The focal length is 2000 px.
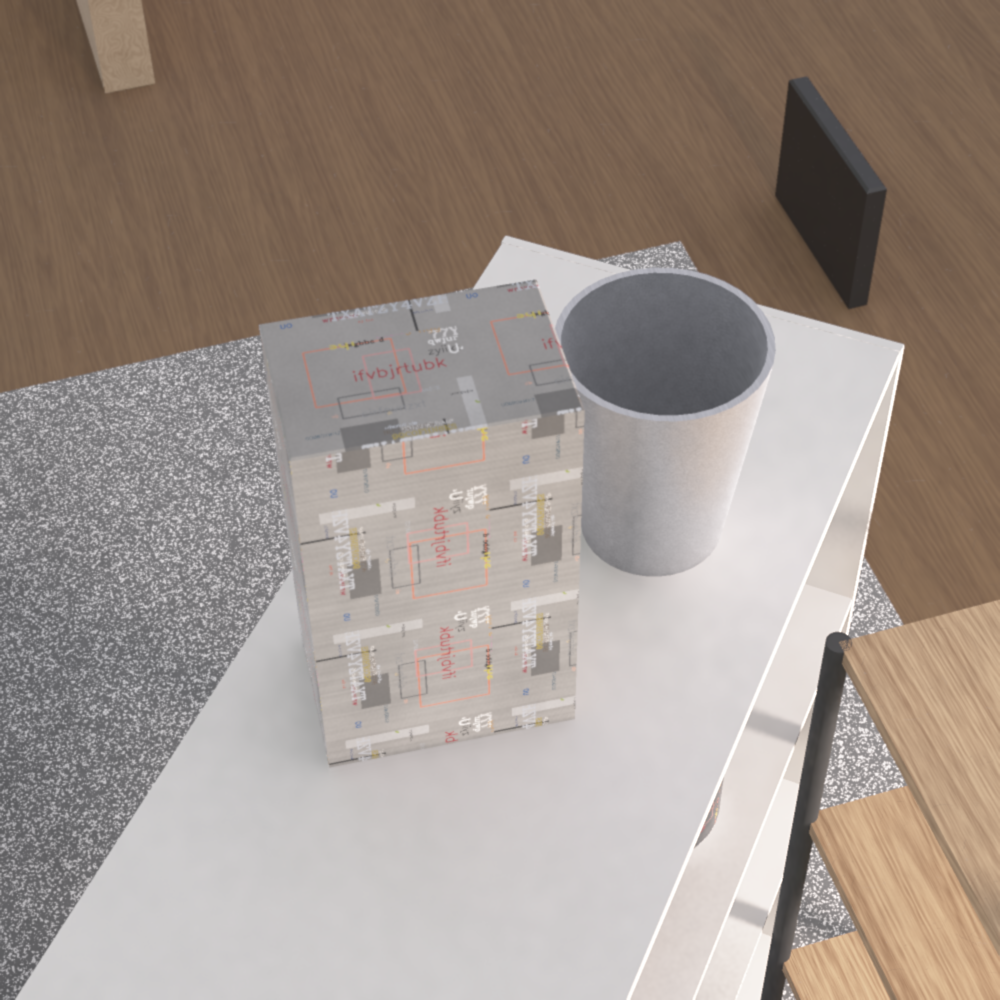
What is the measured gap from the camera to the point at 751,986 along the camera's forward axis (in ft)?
4.225

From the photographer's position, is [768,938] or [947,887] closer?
[947,887]

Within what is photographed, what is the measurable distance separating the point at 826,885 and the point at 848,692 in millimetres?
164

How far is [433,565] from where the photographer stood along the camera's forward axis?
687mm

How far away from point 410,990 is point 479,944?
30mm

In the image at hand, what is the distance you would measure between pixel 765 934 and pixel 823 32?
2.371 meters

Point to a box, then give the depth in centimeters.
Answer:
(431, 516), 66.8 centimeters

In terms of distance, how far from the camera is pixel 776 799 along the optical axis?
117.2cm

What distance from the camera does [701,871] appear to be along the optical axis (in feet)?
3.067

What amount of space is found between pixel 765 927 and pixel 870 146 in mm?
2099

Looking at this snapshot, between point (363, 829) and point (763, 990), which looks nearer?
point (363, 829)

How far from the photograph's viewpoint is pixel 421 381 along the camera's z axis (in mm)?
656

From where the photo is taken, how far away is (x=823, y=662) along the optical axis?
932mm

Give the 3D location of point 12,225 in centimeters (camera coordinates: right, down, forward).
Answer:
(-75.1, -42.3, 307.4)

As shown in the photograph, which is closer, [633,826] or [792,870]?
[633,826]

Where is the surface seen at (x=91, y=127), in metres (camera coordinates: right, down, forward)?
(-0.662, -0.604, 3.235)

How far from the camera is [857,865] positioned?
3.314 feet

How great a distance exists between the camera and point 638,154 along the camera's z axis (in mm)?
3175
